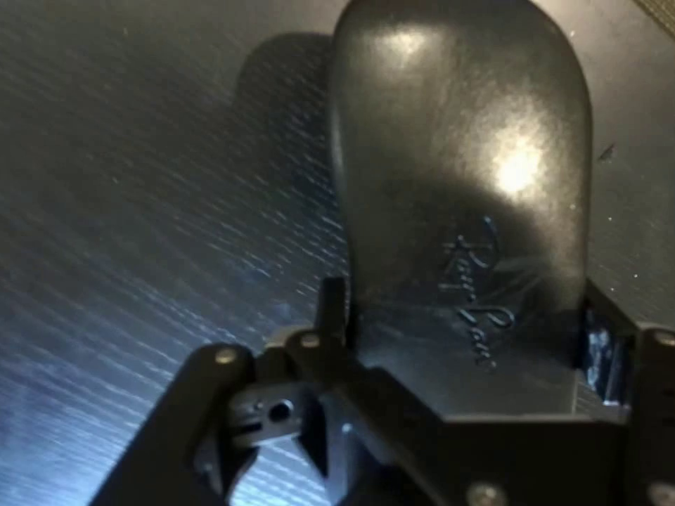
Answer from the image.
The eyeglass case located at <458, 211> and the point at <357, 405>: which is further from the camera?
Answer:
The eyeglass case located at <458, 211>, it's more distant.
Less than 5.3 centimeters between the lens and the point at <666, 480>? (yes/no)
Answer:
No
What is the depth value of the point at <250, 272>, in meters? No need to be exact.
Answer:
Roughly 0.23 meters.
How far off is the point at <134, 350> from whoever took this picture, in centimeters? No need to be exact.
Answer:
It's roughly 24 centimeters from the lens.
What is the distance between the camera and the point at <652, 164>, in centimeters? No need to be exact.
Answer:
That's 24 centimeters.
